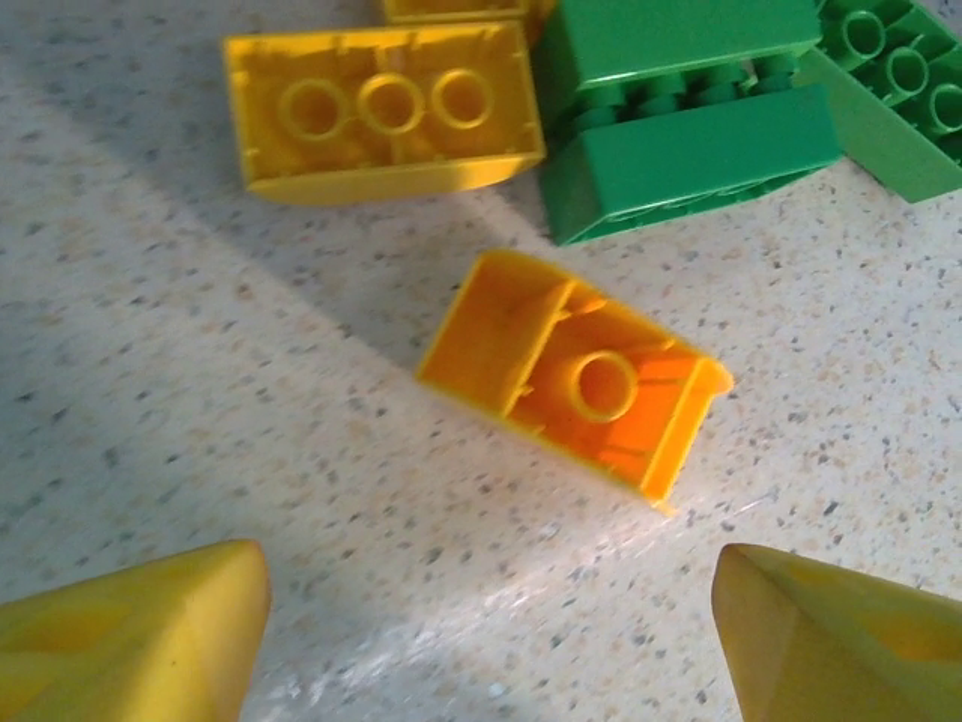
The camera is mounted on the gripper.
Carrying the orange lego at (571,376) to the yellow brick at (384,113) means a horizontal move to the left in the frame.
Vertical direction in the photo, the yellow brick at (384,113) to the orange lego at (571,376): down.
